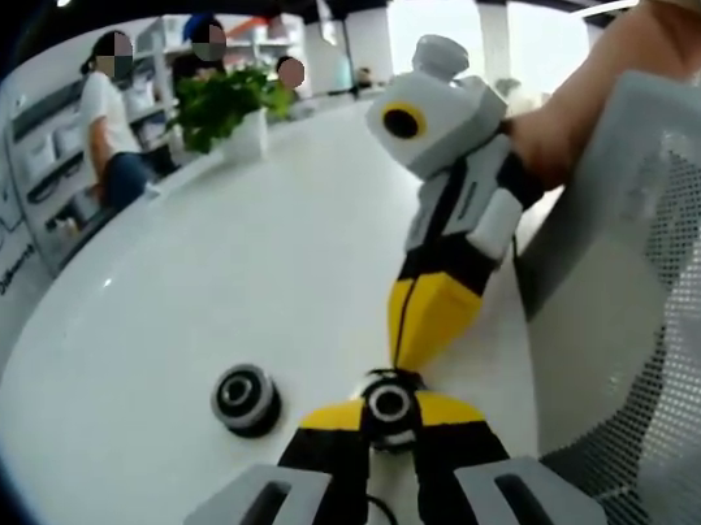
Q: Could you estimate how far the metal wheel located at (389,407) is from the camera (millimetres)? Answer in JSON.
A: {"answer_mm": 120}
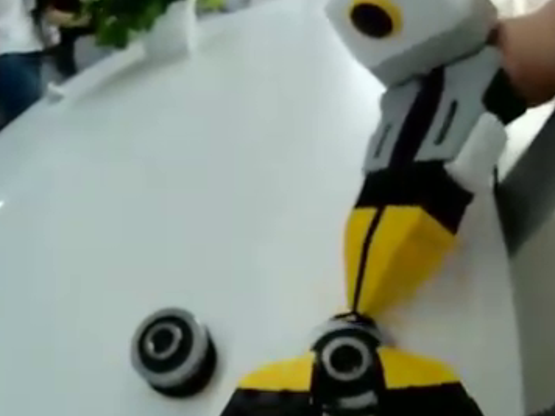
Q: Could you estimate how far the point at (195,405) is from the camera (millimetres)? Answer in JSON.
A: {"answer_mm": 135}
